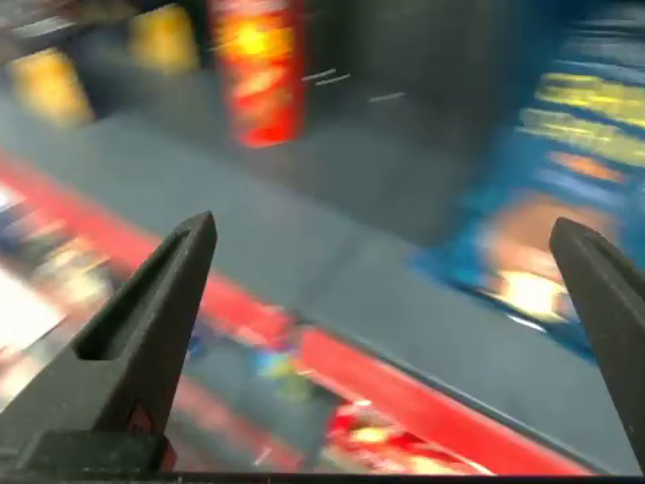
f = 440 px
Query: Please tell me the depth of the spot at 375,355 as seen from the camera. (Unit: millimeters)
Result: 333 mm
Query: Depth to the spot at 336,238, please. (Unit: millimeters)
Result: 411 mm
Query: i need the depth for the spot at 562,360
(Unit: millimeters)
Result: 320 mm
Query: How far away from the viewer does the spot at 391,317 sit, in millimeters?
Result: 351 mm
